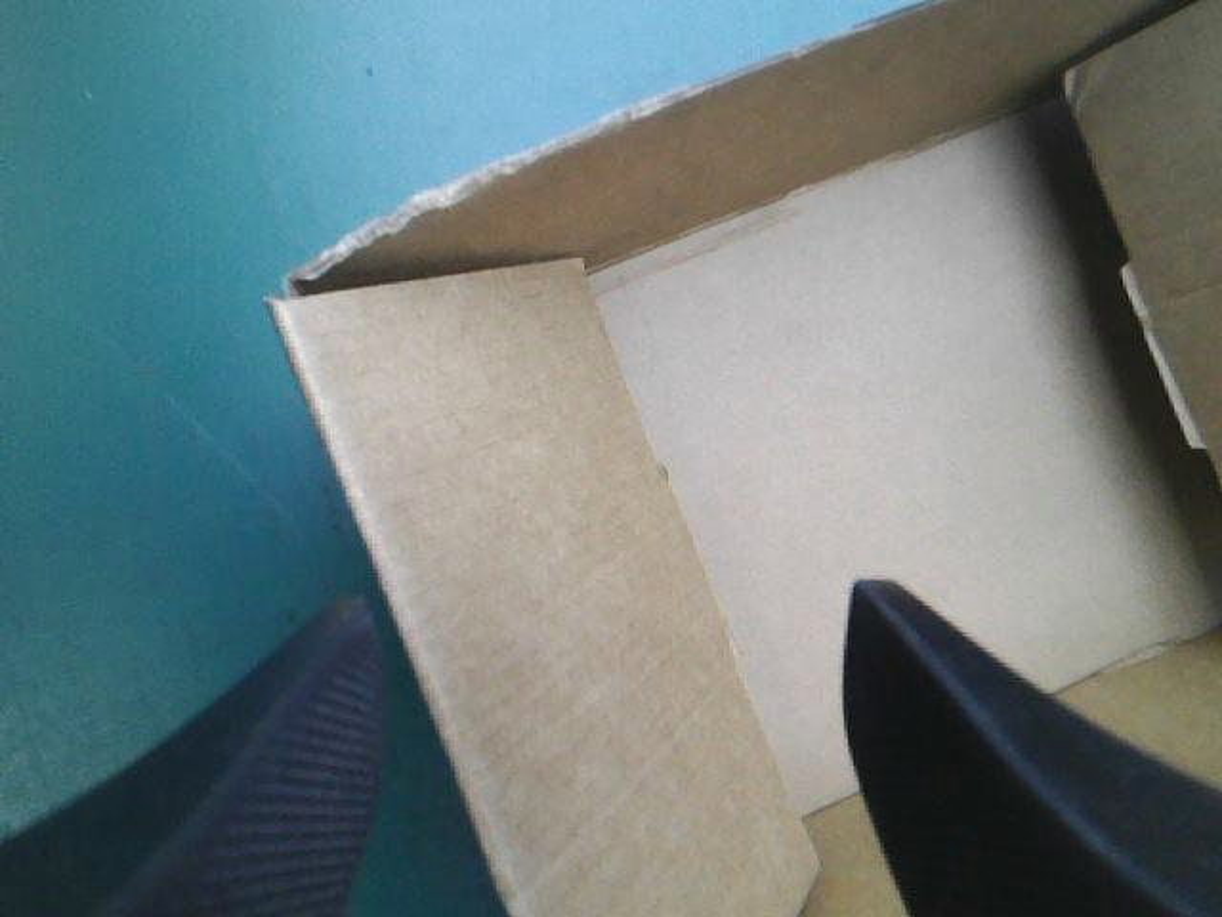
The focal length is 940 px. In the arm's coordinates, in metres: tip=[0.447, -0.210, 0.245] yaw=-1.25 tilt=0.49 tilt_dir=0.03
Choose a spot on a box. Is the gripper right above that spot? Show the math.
Box: at (783, 335)
Spot straight below the gripper: (528, 574)
Offset right in the image ≈ 0.081 m
Offset up in the image ≈ 0.071 m
Image right, in the arm's axes = (cos(yaw), sin(yaw)) = (cos(-1.25), sin(-1.25)) = (0.315, -0.949)
Image up, in the arm's axes = (-sin(yaw), cos(yaw)) = (0.949, 0.315)
Move = offset right · image right + offset up · image up = 0.081 · (0.315, -0.949) + 0.071 · (0.949, 0.315) = (0.093, -0.055) m
Goal = tip + move = (0.447, -0.210) + (0.093, -0.055) = (0.540, -0.265) m
Length of the move = √(0.093² + (-0.055)²) = 0.108 m
Lined up (within 0.02 m)? 0.108 ≥ 0.02, so no
